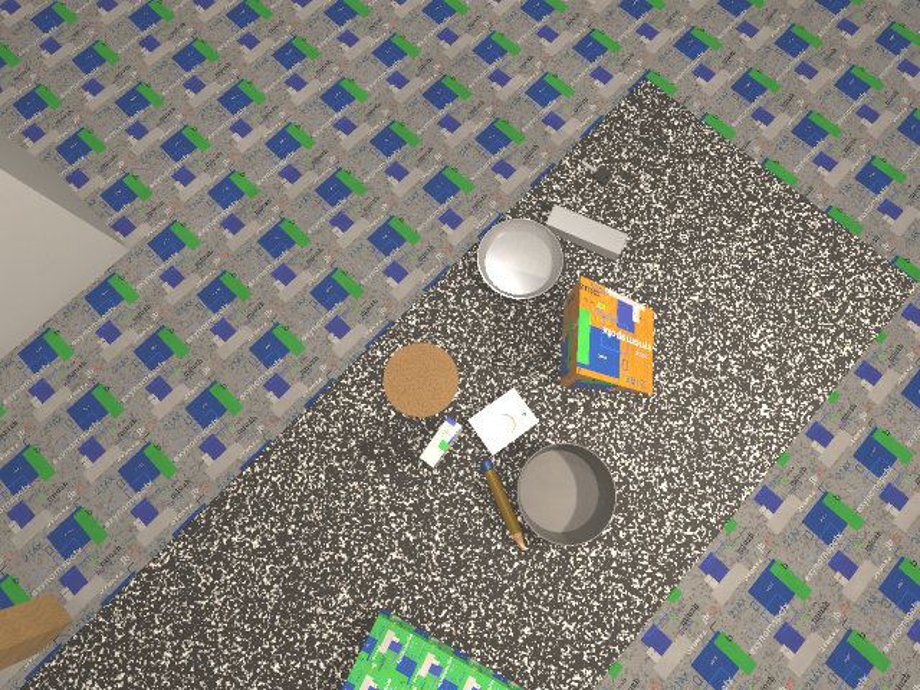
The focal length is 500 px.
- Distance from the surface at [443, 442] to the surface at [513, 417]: 119 millimetres
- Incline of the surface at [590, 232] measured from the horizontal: 1 deg
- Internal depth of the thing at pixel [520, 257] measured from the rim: 17 millimetres
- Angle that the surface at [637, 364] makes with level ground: 40 deg
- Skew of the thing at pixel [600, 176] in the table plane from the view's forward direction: 50 deg
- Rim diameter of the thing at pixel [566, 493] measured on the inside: 118 millimetres
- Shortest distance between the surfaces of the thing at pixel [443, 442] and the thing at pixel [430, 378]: 18 millimetres
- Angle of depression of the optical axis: 77 deg
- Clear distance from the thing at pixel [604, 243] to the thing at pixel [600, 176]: 74 millimetres
